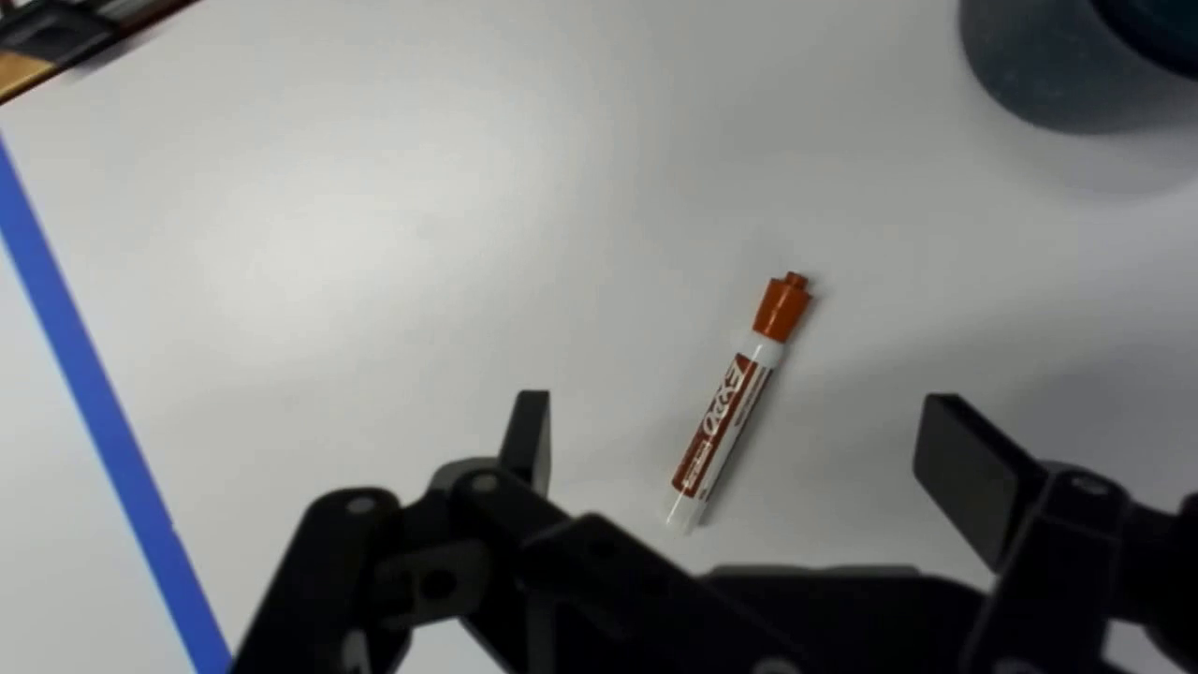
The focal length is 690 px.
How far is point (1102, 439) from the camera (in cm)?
27.4
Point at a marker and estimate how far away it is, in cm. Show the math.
Position in the image: (783, 302)
Endpoints: (671, 528), (798, 274)
Size in pixels = sqrt((798 - 671)**2 + (528 - 274)**2) = 284 px
Real size ~ 12.1 cm
Distance = focal length * real size / size in pixels = 690 * 12.1 / 284 = 29.4 cm
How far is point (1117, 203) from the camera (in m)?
0.264
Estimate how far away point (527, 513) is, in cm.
10.6
